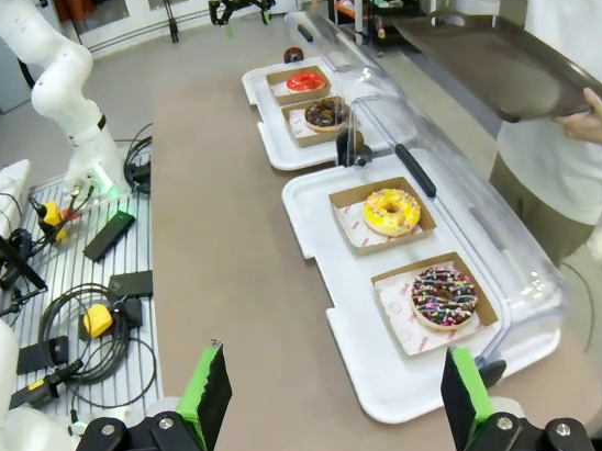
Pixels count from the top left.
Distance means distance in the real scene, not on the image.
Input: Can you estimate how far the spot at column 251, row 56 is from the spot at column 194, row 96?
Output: ~89.1 inches
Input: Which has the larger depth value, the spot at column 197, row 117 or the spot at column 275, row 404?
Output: the spot at column 197, row 117
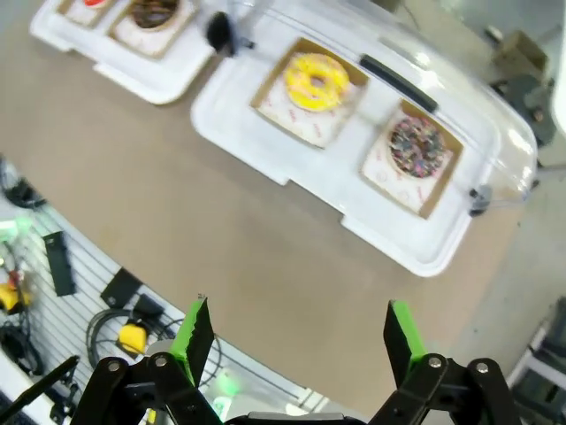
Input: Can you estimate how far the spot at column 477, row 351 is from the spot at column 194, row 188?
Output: ~63.2 inches
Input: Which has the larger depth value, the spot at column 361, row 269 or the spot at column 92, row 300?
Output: the spot at column 92, row 300
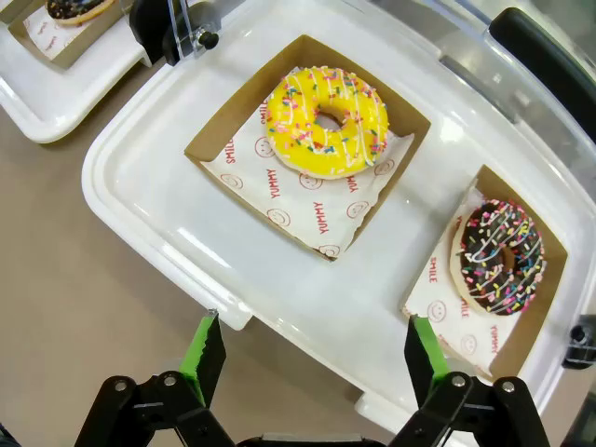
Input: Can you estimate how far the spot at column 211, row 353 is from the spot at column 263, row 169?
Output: ~6.1 inches
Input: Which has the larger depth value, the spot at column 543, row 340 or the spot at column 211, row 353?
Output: the spot at column 543, row 340
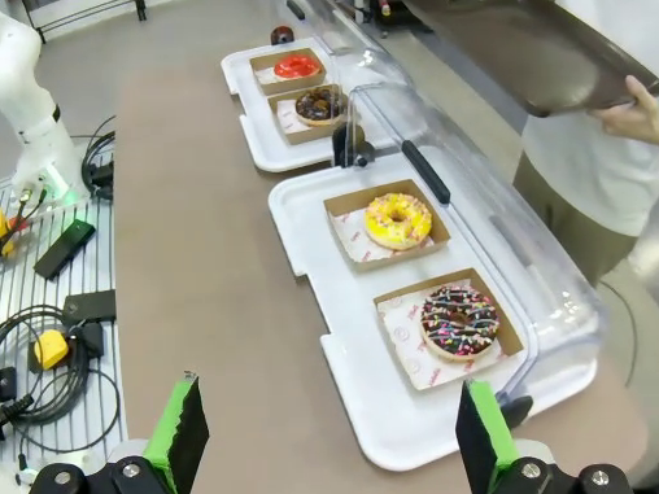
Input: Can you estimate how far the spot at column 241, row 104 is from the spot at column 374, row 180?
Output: ~14.3 inches
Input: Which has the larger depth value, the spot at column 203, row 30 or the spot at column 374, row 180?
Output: the spot at column 203, row 30
